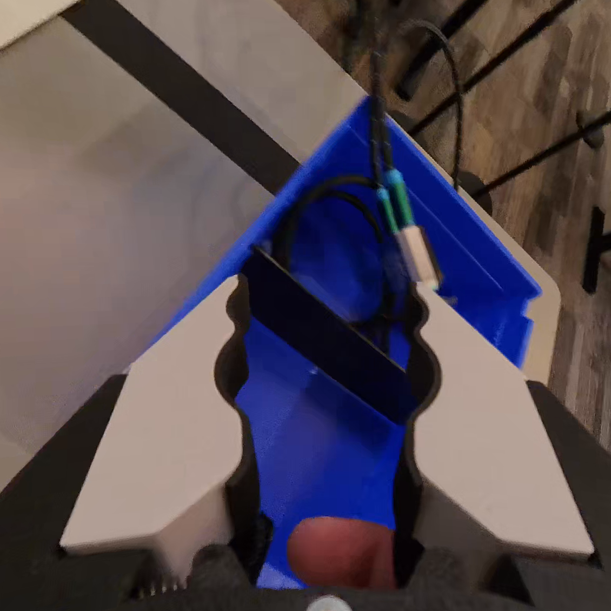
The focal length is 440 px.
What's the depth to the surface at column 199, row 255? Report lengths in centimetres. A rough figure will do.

33 centimetres or so.

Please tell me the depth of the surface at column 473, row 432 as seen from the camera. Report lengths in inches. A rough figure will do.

3 inches, roughly.

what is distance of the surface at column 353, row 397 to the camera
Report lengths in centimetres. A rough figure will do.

It's about 36 centimetres away.

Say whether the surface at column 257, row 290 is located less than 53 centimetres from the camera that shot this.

yep

